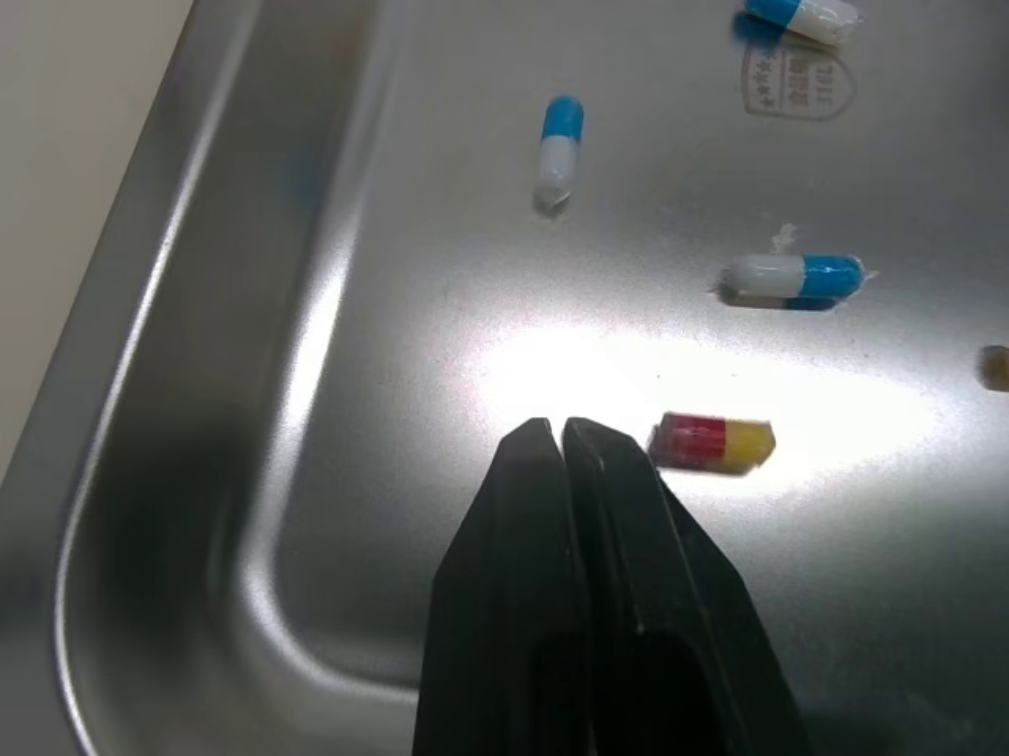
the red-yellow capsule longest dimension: 2.0 centimetres
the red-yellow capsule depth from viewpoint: 10.3 centimetres
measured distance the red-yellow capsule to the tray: 8.8 centimetres
